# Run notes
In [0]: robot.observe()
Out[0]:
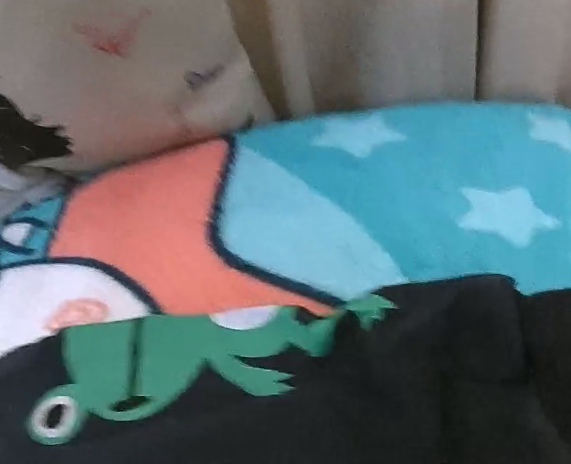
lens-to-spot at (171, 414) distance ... 18.5 cm
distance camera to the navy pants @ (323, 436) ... 16.2 cm
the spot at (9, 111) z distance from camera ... 24.1 cm
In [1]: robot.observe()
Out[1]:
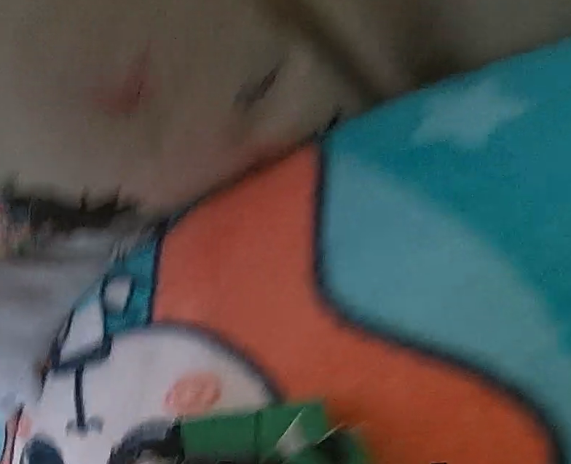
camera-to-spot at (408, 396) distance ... 17.7 cm
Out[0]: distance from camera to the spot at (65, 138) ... 28.2 cm
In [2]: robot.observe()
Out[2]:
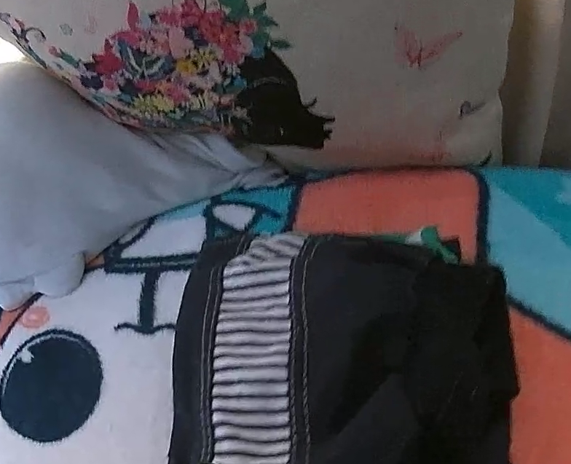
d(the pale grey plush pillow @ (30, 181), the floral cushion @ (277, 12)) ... 21.1 cm
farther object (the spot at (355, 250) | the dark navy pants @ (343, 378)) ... the spot at (355, 250)
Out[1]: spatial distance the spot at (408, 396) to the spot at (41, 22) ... 22.3 cm
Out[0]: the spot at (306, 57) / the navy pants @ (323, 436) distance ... 27.0 cm
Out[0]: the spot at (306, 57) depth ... 32.6 cm
